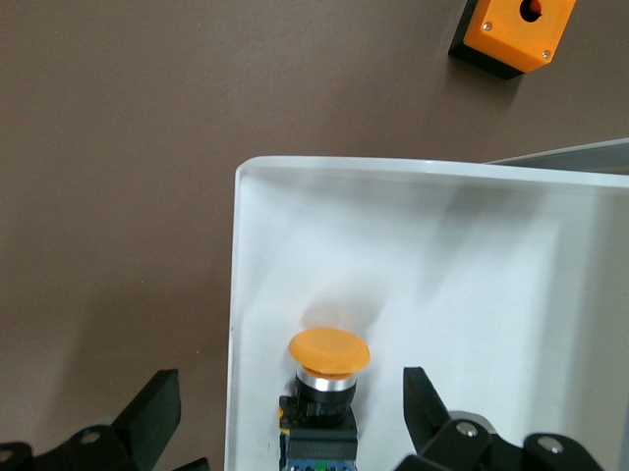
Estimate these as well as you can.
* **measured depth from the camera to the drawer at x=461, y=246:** 20.2 centimetres.
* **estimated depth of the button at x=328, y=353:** 17.5 centimetres.
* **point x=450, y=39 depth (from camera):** 39.9 centimetres.
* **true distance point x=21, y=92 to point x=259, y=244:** 33.4 centimetres.
